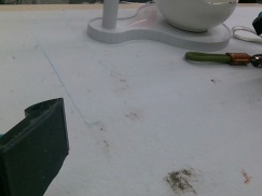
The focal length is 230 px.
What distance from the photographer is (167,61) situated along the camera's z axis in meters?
0.307

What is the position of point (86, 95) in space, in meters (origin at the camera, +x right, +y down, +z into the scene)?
(-0.042, -0.003, 0.230)

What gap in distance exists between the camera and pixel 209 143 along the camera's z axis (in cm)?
20.1

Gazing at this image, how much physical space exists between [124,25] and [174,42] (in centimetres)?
7.7

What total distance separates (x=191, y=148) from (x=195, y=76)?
0.388ft

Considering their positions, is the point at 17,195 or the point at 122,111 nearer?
the point at 17,195

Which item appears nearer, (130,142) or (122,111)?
(130,142)

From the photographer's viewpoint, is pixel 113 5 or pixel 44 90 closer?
pixel 44 90

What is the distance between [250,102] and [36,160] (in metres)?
0.249

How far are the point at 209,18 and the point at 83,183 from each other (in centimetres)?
28.3

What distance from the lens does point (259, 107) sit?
254 mm

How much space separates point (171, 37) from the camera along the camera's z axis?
1.120 ft

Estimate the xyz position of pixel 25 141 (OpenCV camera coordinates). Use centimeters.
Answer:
(-2.9, 1.2, 6.7)

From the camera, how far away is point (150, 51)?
12.67 inches

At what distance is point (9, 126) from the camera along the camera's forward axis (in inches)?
7.42

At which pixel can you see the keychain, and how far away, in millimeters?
(238,61), 323 millimeters

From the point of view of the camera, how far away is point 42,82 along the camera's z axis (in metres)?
0.237

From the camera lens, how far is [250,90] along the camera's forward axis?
0.279 metres
